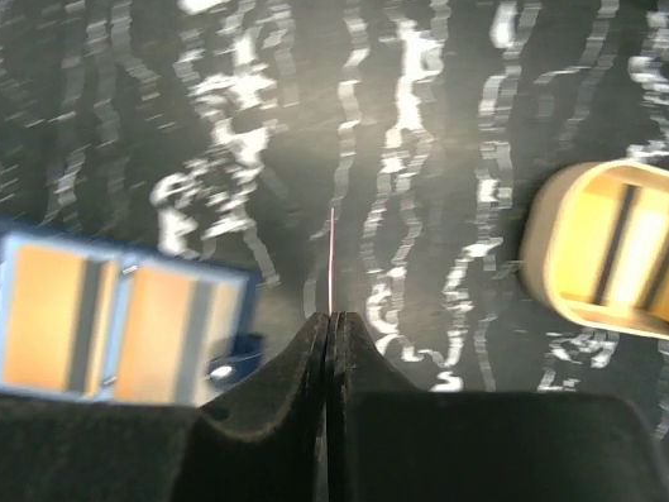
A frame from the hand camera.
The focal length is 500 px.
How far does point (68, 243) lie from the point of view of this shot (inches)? approx. 11.5 inches
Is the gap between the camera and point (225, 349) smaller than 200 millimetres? no
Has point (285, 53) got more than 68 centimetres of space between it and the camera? no
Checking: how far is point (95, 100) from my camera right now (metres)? approx. 0.289 metres
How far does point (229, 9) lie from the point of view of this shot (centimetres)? approx. 28.8 centimetres
